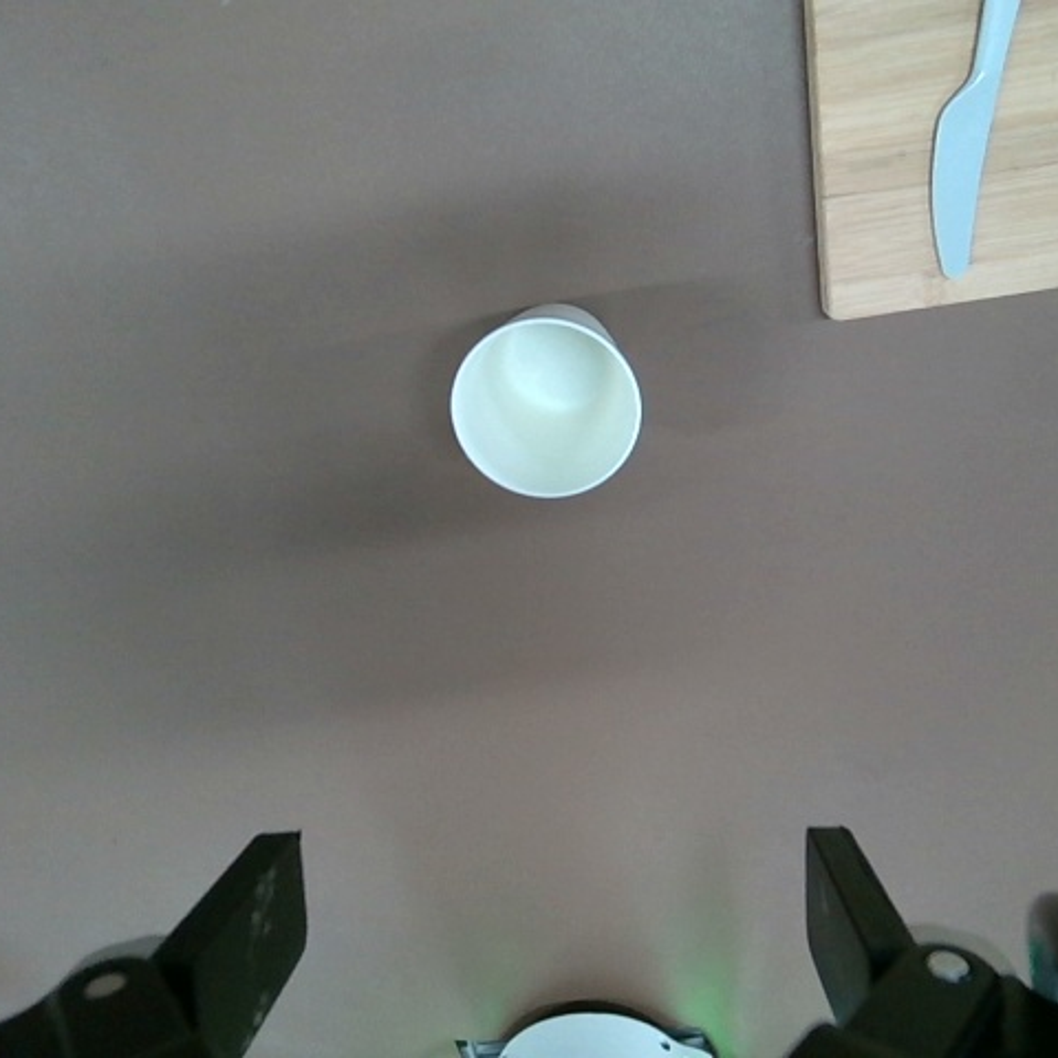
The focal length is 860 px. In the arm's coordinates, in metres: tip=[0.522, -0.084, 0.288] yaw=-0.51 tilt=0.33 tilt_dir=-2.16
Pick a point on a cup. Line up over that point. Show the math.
Cup: at (545, 397)
Going straight down, the gripper lands at: (595, 430)
Error right in the picture ≈ -0.026 m
Error up in the picture ≈ 0.005 m
Picture right, in the arm's axes = (cos(yaw), sin(yaw)) = (cos(-0.51), sin(-0.51)) = (0.873, -0.488)
Picture up, in the arm's axes = (-sin(yaw), cos(yaw)) = (0.488, 0.873)
Move = error right * picture right + error up * picture up = -0.026 * (0.873, -0.488) + 0.005 * (0.488, 0.873) = (-0.020, 0.017) m
New position = tip + move = (0.522, -0.084) + (-0.020, 0.017) = (0.502, -0.067) m
Distance to move = sqrt((-0.020)^2 + 0.017^2) = 0.026 m
Already lined up (within 0.02 m)? 0.026 >= 0.02, so no
